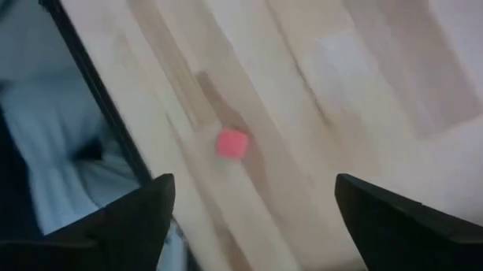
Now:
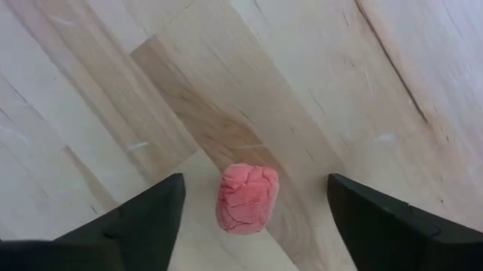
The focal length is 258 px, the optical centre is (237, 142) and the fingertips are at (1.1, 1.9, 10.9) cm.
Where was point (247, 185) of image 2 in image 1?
[233, 139]
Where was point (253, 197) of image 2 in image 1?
[235, 144]
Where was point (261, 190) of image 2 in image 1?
[238, 142]
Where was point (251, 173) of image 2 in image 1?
[234, 132]
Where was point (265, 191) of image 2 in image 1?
[240, 143]
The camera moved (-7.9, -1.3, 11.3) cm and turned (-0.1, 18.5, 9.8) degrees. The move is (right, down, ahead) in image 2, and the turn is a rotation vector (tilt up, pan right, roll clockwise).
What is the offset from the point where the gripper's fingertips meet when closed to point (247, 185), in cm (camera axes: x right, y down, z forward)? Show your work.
In image 1: (233, 139)
Lens distortion: small
With the camera's turn undone = (233, 139) rotated by (0.1, -18.5, -9.8) degrees = (146, 147)
Shift in x = 146 - 247 = -101 px
Pixels from centre = 146 - 237 = -91 px
Depth = (focal length * move right - pixels from centre * move ahead) / shift = (258 * (-7.9) - (-91) * 11.3) / (-101) = (-2038.2 - (-1028.3)) / (-101) = -1009.9 / (-101) = 10.0 cm
Right of the camera = (x - centre x) * depth / focal length = (247 - 237) * 10.0 / 258 = 0.4 cm
Down from the camera = (y - centre y) * depth / focal length = (185 - 142) * 10.0 / 258 = 1.7 cm
Offset = (right, down, depth) - fingertips = (0.4, 1.7, 10.0) - (1.1, 1.9, 10.9) = (-0.7, -0.2, -0.9) cm
Would the fingertips close on that exact spot? yes
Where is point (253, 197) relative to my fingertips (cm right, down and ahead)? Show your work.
In image 1: (235, 144)
Lens distortion: small
With the camera's turn undone = (235, 144) rotated by (0.1, -18.5, -9.8) degrees = (149, 151)
Shift in x = 149 - 253 = -104 px
Pixels from centre = 149 - 237 = -88 px
Depth = (focal length * move right - pixels from centre * move ahead) / shift = (258 * (-7.9) - (-88) * 11.3) / (-104) = (-2038.2 - (-994.4)) / (-104) = -1043.8 / (-104) = 10.0 cm
Right of the camera = (x - centre x) * depth / focal length = (253 - 237) * 10.0 / 258 = 0.6 cm
Down from the camera = (y - centre y) * depth / focal length = (197 - 142) * 10.0 / 258 = 2.1 cm
Offset = (right, down, depth) - fingertips = (0.6, 2.1, 10.0) - (1.1, 1.9, 10.9) = (-0.5, 0.2, -0.9) cm
Would the fingertips close on that exact spot? yes
